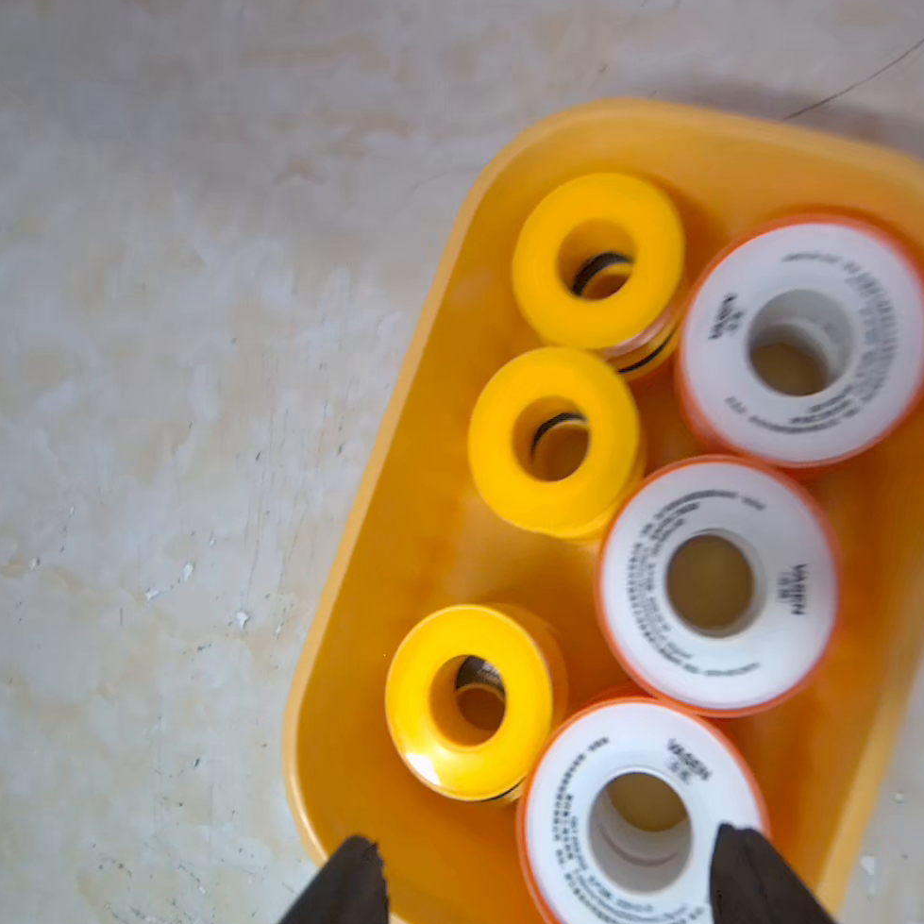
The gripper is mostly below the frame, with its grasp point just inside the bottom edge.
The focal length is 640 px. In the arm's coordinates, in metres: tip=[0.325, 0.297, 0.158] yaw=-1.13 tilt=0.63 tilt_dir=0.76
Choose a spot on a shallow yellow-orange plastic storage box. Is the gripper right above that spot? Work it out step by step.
Shallow yellow-orange plastic storage box: pixel (430, 552)
Going straight down, the gripper lands at: (628, 735)
Gap right in the picture ≈ -0.078 m
Gap up in the picture ≈ 0.053 m
Picture right, in the arm's axes = (cos(yaw), sin(yaw)) = (cos(-1.13), sin(-1.13)) = (0.427, -0.904)
Picture up, in the arm's axes = (-sin(yaw), cos(yaw)) = (0.904, 0.427)
Move = gap right × picture right + gap up × picture up = -0.078 × (0.427, -0.904) + 0.053 × (0.904, 0.427) = (0.015, 0.093) m
Goal = tip + move = (0.325, 0.297) + (0.015, 0.093) = (0.340, 0.390) m
Distance to move = √(0.015² + 0.093²) = 0.094 m
Lined up (within 0.02 m)? 0.094 ≥ 0.02, so no
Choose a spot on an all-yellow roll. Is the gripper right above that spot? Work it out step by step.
All-yellow roll: pixel (549, 394)
Going straight down, the gripper lands at: (628, 735)
Gap right in the picture ≈ -0.026 m
Gap up in the picture ≈ 0.101 m
Picture right, in the arm's axes = (cos(yaw), sin(yaw)) = (cos(-1.13), sin(-1.13)) = (0.427, -0.904)
Picture up, in the arm's axes = (-sin(yaw), cos(yaw)) = (0.904, 0.427)
Move = gap right × picture right + gap up × picture up = -0.026 × (0.427, -0.904) + 0.101 × (0.904, 0.427) = (0.080, 0.067) m
Goal = tip + move = (0.325, 0.297) + (0.080, 0.067) = (0.405, 0.364) m
Distance to move = √(0.080² + 0.067²) = 0.104 m
Lined up (within 0.02 m)? 0.104 ≥ 0.02, so no
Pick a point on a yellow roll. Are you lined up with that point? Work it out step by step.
Yellow roll: pixel (474, 689)
Going straight down, the gripper lands at: (628, 735)
Gap right in the picture ≈ -0.059 m
Gap up in the picture ≈ 0.007 m
Picture right, in the arm's axes = (cos(yaw), sin(yaw)) = (cos(-1.13), sin(-1.13)) = (0.427, -0.904)
Picture up, in the arm's axes = (-sin(yaw), cos(yaw)) = (0.904, 0.427)
Move = gap right × picture right + gap up × picture up = -0.059 × (0.427, -0.904) + 0.007 × (0.904, 0.427) = (-0.019, 0.056) m
Goal = tip + move = (0.325, 0.297) + (-0.019, 0.056) = (0.306, 0.353) m
Distance to move = √((-0.019)² + 0.056²) = 0.059 m
Lined up (within 0.02 m)? 0.059 ≥ 0.02, so no
